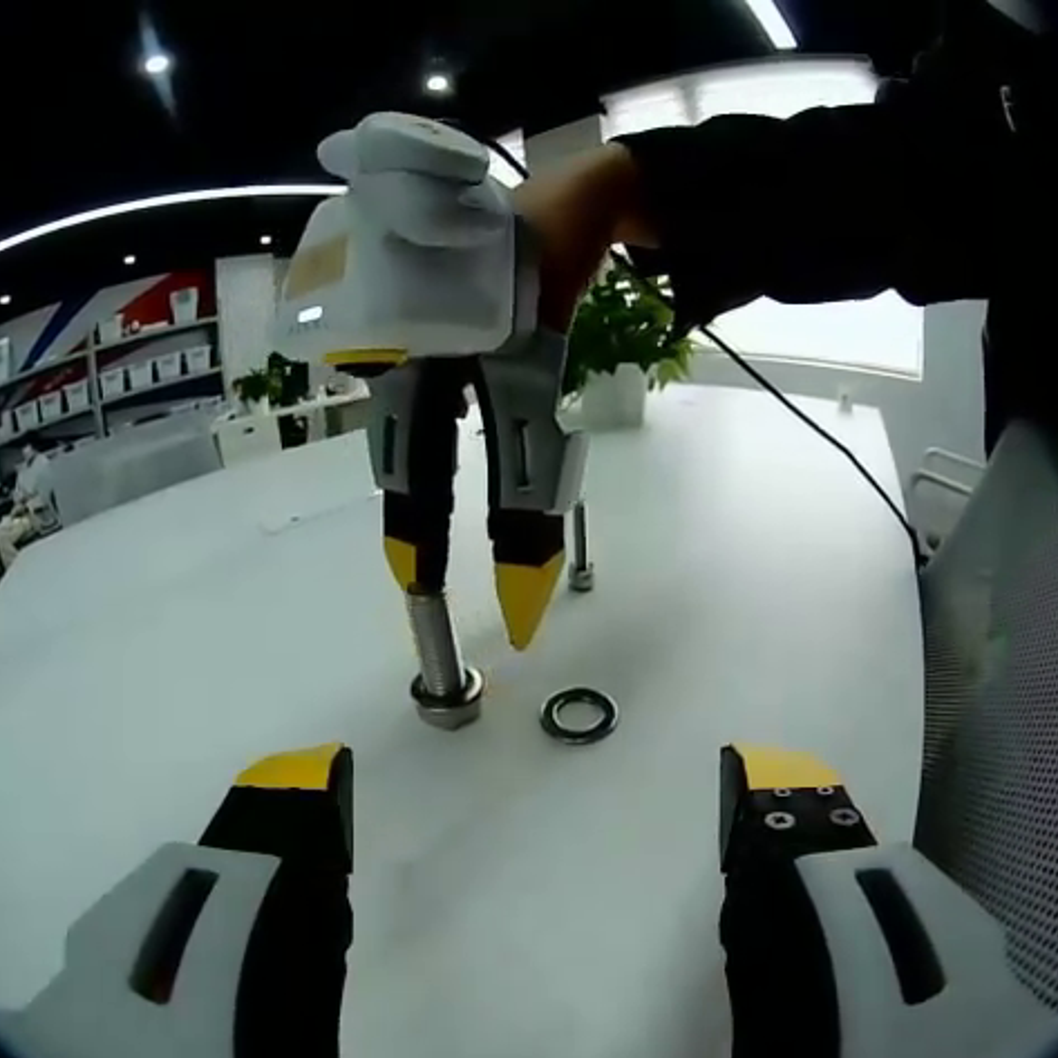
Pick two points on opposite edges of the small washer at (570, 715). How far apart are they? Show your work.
Physical size ≈ 3.5 cm
Edges: (540, 715), (616, 715)
Size in pixels = 616 - 540 = 76 px
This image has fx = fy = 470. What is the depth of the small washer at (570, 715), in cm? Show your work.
Distance = focal length · physical size / size in pixels = 470 · 3.5 / 76 = 21.6 cm
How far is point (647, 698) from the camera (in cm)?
21.3
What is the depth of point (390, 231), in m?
0.100
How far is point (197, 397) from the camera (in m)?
4.316
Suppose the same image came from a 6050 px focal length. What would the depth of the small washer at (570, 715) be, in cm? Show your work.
Distance = focal length · physical size / size in pixels = 6050 · 3.5 / 76 = 278.6 cm
